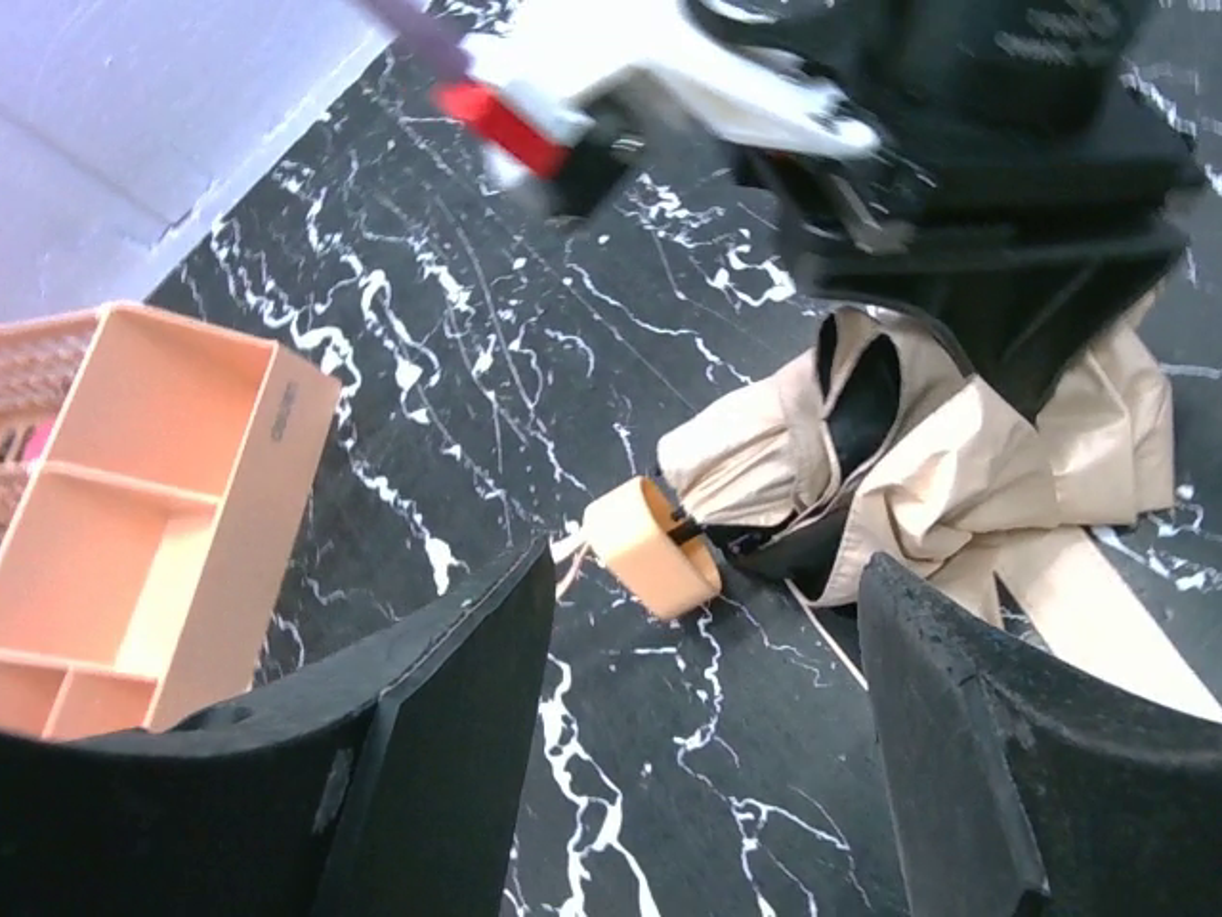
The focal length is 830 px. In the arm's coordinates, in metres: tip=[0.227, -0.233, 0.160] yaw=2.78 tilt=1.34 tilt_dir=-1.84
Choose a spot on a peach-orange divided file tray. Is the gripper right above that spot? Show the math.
Peach-orange divided file tray: at (146, 524)
Where the gripper would land: (865, 696)
Offset right in the picture ≈ -0.337 m
Offset up in the picture ≈ 0.098 m
Picture right, in the arm's axes = (cos(yaw), sin(yaw)) = (cos(2.78), sin(2.78)) = (-0.935, 0.354)
Picture up, in the arm's axes = (-sin(yaw), cos(yaw)) = (-0.354, -0.935)
Move = offset right × picture right + offset up × picture up = -0.337 × (-0.935, 0.354) + 0.098 × (-0.354, -0.935) = (0.280, -0.211) m
Goal = tip + move = (0.227, -0.233) + (0.280, -0.211) = (0.507, -0.444) m
Length of the move = √(0.280² + (-0.211)²) = 0.351 m
Lined up (within 0.02 m)? 0.351 ≥ 0.02, so no
